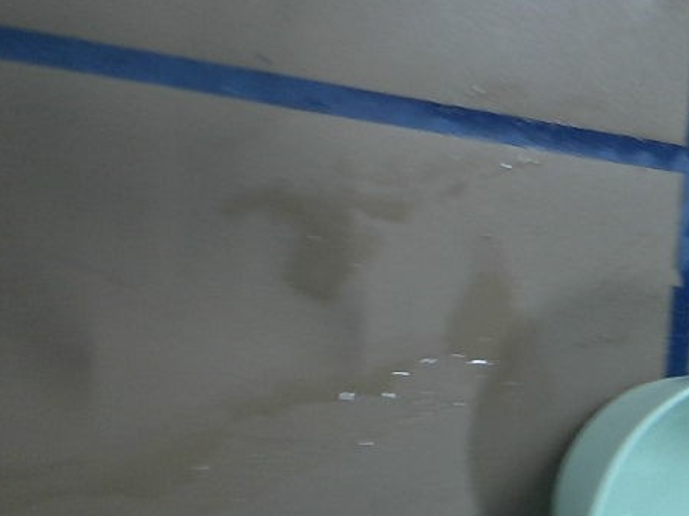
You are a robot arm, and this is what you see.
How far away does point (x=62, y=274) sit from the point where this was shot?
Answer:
That's 0.222 meters.
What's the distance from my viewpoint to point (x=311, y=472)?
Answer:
Approximately 0.233 meters.
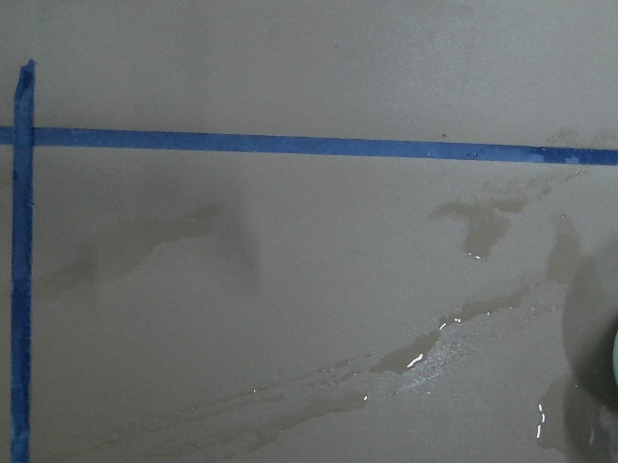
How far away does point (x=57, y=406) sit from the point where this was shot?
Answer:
That's 0.245 meters.
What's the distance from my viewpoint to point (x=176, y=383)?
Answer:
Approximately 0.253 meters.
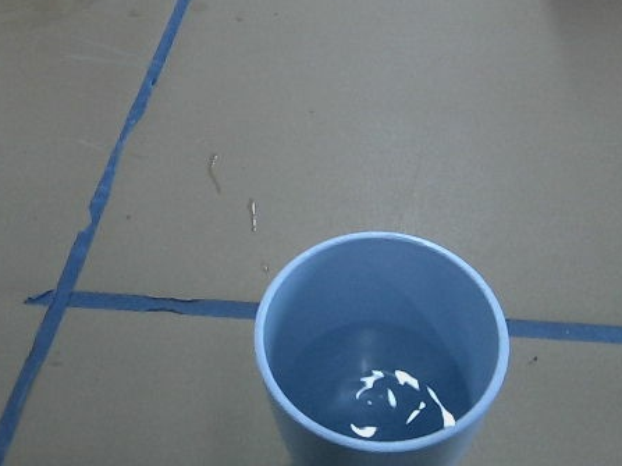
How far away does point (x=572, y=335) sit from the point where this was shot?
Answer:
That's 0.313 meters.
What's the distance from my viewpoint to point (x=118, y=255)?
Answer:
Approximately 0.357 meters.
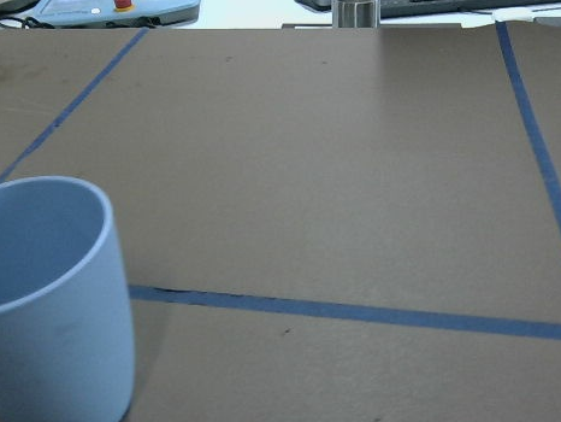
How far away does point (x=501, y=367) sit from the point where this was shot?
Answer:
That's 0.279 meters.
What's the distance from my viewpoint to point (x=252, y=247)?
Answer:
Approximately 0.353 meters.
